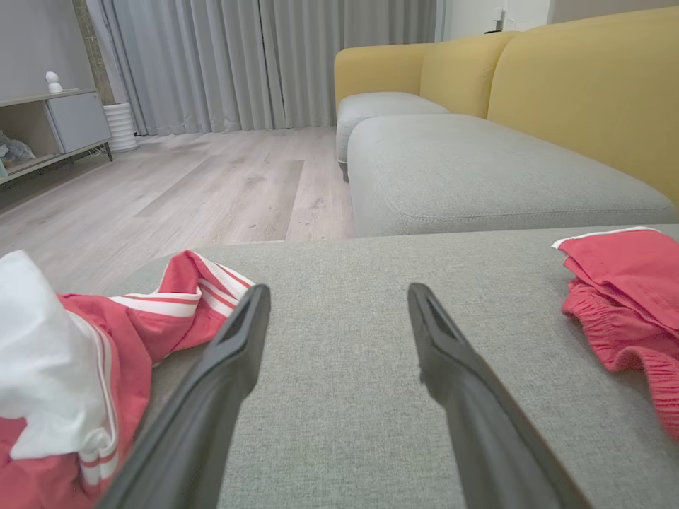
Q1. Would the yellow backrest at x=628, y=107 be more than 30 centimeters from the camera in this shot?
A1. Yes

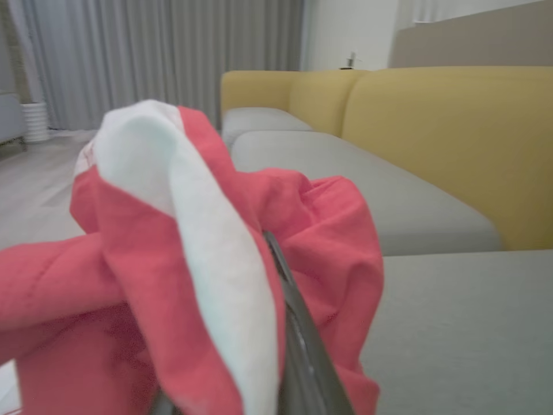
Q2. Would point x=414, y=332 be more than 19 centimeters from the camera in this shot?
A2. Yes

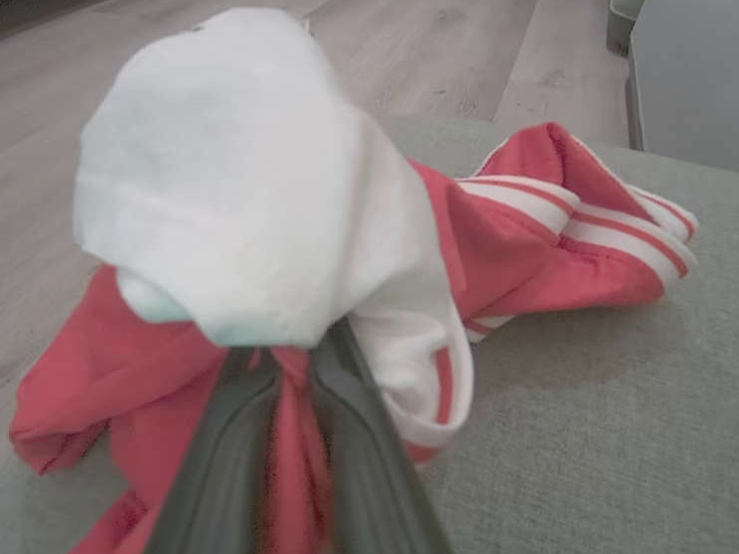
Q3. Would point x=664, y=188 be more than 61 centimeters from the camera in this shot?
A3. No

